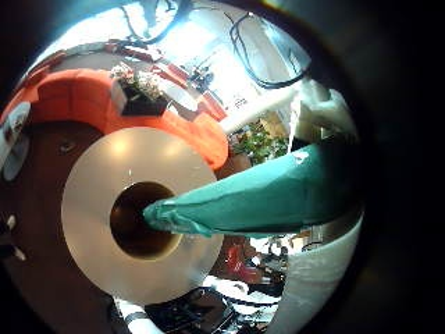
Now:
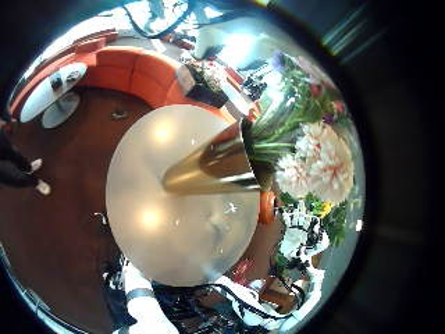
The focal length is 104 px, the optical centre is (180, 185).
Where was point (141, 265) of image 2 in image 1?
[127, 295]
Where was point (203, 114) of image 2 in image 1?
[138, 133]
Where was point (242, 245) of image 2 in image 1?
[216, 244]
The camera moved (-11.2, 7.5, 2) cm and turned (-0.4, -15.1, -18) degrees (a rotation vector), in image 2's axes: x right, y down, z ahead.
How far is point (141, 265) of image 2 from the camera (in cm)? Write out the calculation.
In image 1: (127, 295)
Lens distortion: too large to triangulate
Depth ≈ 27.3 cm
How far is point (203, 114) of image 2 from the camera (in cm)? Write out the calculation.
In image 1: (138, 133)
Lens distortion: too large to triangulate
Depth ≈ 46.5 cm
